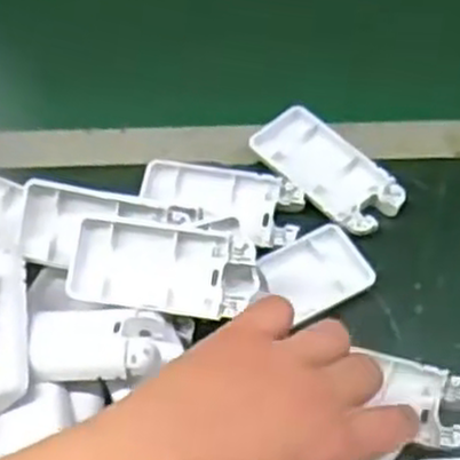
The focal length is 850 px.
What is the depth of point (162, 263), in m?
0.439
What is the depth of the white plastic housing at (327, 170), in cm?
51.0
